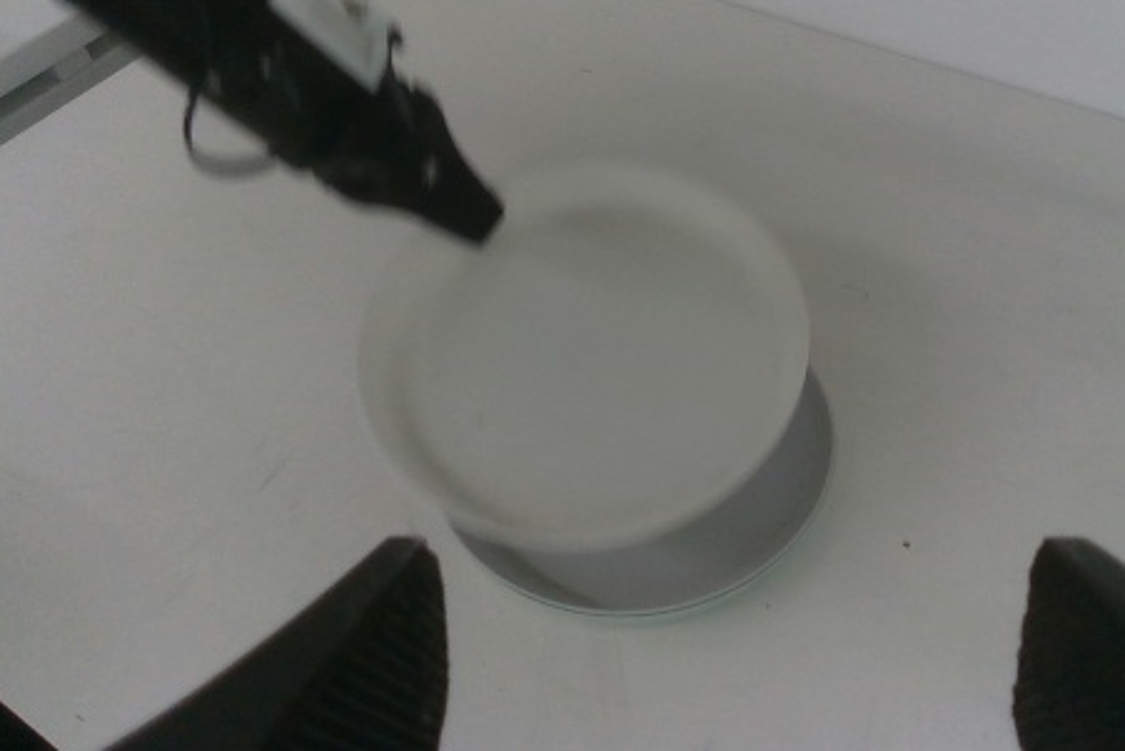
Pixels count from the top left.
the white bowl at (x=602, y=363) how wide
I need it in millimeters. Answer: 189
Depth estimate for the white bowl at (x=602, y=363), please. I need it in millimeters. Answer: 492
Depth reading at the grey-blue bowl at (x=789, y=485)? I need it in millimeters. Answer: 516
